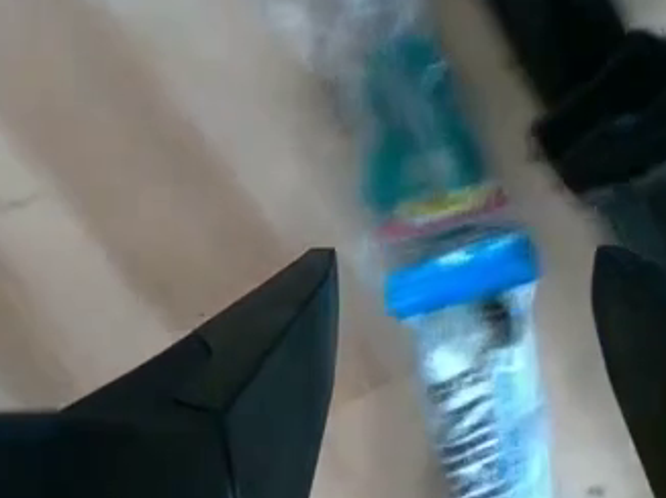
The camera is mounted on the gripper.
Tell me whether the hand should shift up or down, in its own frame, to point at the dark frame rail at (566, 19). up
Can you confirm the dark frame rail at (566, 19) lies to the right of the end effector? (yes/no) Yes.
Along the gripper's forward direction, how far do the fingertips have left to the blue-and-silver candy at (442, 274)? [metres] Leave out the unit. 0.026
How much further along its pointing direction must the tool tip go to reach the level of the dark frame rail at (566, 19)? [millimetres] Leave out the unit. 26
